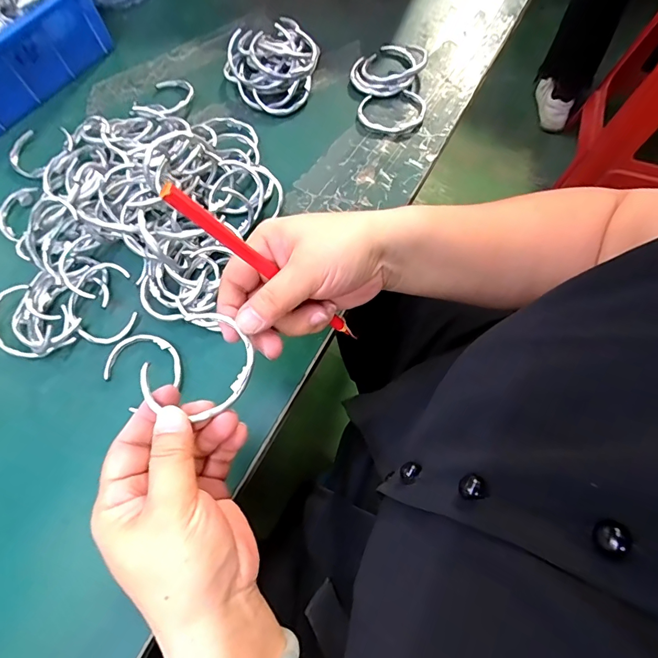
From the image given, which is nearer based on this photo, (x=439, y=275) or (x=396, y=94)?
(x=439, y=275)

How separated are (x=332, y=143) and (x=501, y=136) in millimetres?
1170

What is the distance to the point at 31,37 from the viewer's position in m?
0.397

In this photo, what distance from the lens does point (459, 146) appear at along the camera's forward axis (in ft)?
4.255

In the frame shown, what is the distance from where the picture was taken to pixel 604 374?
0.170 m

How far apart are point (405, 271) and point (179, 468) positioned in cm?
17.8

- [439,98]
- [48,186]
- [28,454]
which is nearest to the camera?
[28,454]

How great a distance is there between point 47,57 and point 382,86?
0.345m

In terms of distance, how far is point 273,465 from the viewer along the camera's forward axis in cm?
92.1

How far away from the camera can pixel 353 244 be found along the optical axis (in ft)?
0.794

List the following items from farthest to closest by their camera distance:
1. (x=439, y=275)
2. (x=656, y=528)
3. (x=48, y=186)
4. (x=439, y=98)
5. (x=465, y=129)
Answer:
(x=465, y=129), (x=439, y=98), (x=48, y=186), (x=439, y=275), (x=656, y=528)

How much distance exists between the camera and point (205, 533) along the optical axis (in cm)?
19.2

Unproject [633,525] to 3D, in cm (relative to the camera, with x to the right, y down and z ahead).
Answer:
(9.9, 6.4, 13.3)

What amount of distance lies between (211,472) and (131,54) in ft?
1.574

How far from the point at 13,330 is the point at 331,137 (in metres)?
0.334

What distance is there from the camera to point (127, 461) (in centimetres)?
21.7

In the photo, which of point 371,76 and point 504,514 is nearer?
point 504,514

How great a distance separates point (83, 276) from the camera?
348mm

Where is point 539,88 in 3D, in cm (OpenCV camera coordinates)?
(69.7, -79.4, 134.5)

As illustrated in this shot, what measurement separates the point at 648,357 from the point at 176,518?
21.5cm

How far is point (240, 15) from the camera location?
1.538 feet

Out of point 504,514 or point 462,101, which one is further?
point 462,101

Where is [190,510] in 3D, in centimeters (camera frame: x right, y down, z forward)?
(-6.6, 8.6, 19.3)
